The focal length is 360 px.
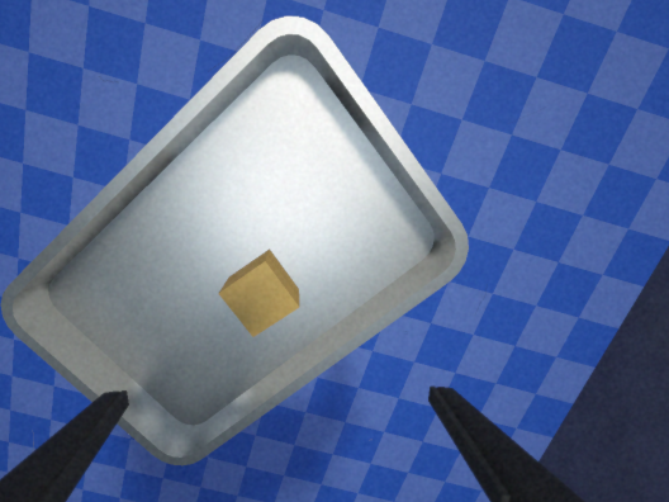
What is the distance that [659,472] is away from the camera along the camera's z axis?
44.4 centimetres

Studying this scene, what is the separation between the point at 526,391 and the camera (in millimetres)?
257

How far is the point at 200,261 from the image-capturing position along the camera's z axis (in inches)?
8.24

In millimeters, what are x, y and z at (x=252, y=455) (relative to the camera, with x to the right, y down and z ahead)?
(-63, 152, 246)

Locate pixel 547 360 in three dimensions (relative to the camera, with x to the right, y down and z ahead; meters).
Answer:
(0.137, 0.074, 0.253)

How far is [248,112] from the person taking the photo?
196 millimetres

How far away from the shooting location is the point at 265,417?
0.241 meters

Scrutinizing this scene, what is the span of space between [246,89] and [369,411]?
0.219 metres

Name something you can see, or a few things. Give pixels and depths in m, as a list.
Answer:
- tray (214,213): 0.205 m
- block (261,293): 0.186 m

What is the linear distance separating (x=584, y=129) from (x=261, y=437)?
27.6 cm

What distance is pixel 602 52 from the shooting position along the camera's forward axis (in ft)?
0.706

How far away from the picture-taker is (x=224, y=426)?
0.207 m

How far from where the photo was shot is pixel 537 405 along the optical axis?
260mm
